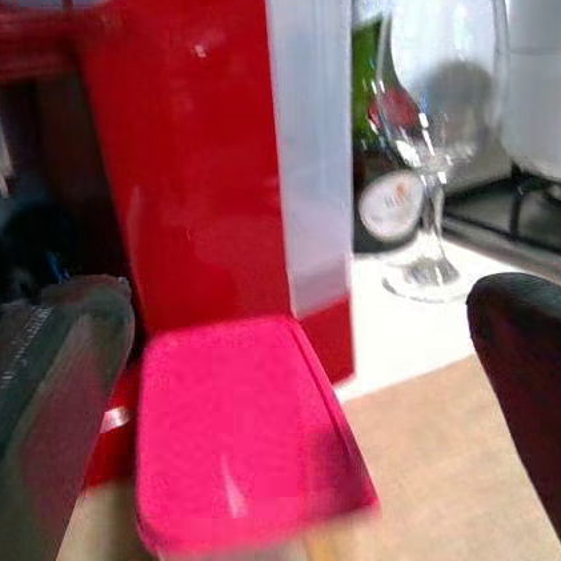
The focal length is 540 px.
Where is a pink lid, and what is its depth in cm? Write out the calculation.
Pixel: (243, 428)
Opposite edges: (136, 451), (348, 422)
Apparent span = sqrt((348 - 136)**2 + (451 - 422)**2) = 214 px
Physical span ~ 6.7 cm
Depth = focal length * physical span / apparent span = 540 * 6.7 / 214 = 16.9 cm
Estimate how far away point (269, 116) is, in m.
0.21
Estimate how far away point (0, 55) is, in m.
0.17
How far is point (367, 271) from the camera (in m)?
0.41
